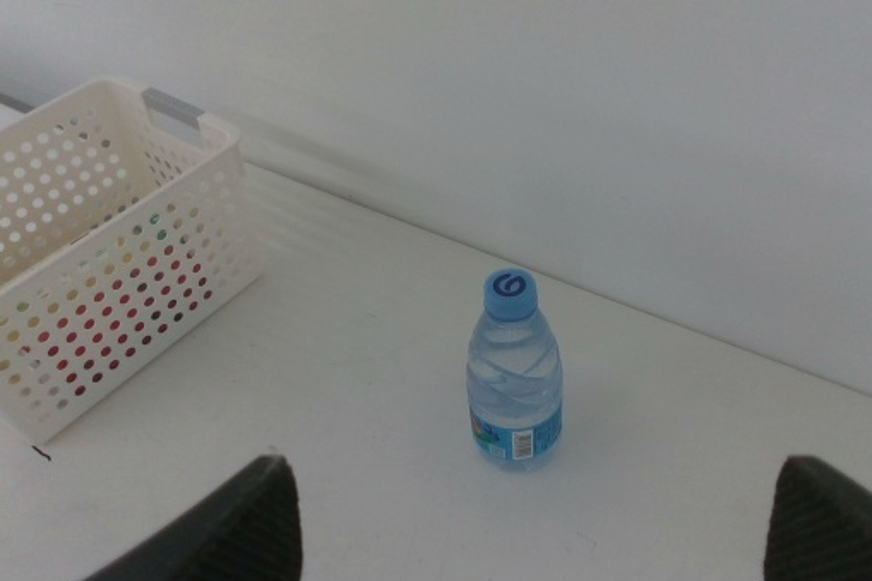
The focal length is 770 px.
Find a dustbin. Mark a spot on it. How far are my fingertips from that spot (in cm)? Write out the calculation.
Where the fingertips would meet: at (528, 521), depth ~ 11.9 cm
Dustbin: at (89, 242), depth ~ 52.3 cm
Forward = object depth - fingertip depth = 52.3 - 11.9 = 40.4 cm
Right of the fingertips ~ -27.0 cm
Down from the fingertips ~ -7.9 cm
Straight-line distance = sqrt(forward**2 + right**2 + down**2) = sqrt(40.4**2 + (-27.0)**2 + (-7.9)**2) = 49.2 cm
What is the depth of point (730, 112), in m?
0.500
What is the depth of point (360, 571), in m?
0.506
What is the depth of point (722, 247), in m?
0.576
